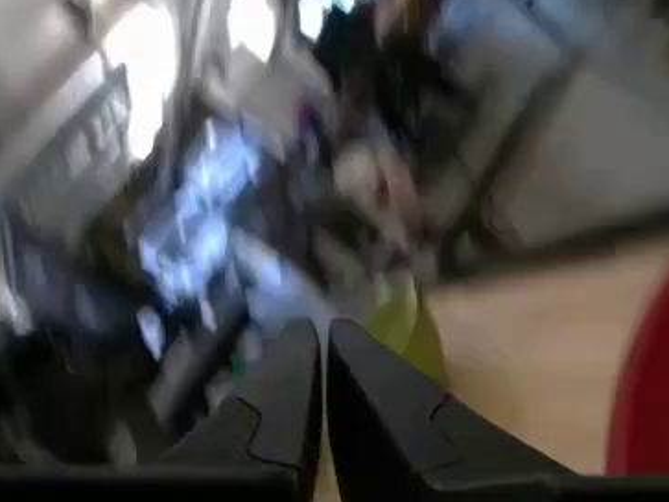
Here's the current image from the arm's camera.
Query: What is the distance between the camera and point [585, 340]? Tell me briefly.
Result: It's about 0.48 m away.
Query: How far into the scene is point [105, 167], counting from the camera? Tell me briefly.
Result: Roughly 3.87 m from the viewpoint.
Query: From the viewpoint of this shot, is point [375, 231] under 4.8 m away?
Result: Yes.
Query: Please tell me the depth of point [260, 80] as seen from the camera. Tell me briefly.
Result: Close to 3.95 m.
Query: I'd like the distance from the camera to point [140, 196]. Tell me briefly.
Result: I'd estimate 3.93 m.
Query: Find the distance between point [585, 340] and point [140, 196]. Tell me briefly.
Result: Just about 3.78 m.
Query: Report the point-to-point distance between point [260, 80] and point [105, 167]. Tell me briefly.
Result: About 1.19 m apart.
Query: Who is nearer to the camera, point [233, 427] or point [102, 292]? Tell me briefly.
Result: Point [233, 427], by the look of it.
